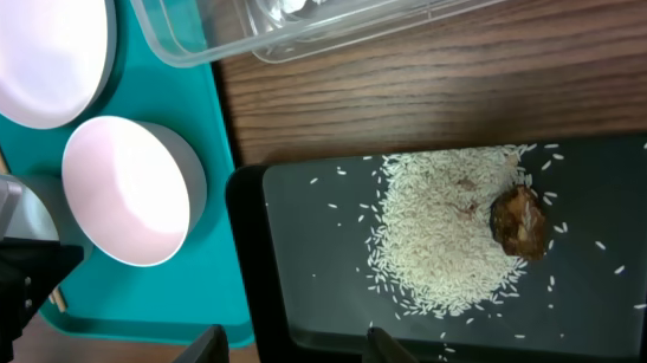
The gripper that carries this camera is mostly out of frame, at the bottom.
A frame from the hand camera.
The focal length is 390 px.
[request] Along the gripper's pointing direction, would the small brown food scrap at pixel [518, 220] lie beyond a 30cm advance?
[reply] No.
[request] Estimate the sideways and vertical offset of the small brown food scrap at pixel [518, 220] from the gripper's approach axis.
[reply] 5.2in to the right; 1.2in down.
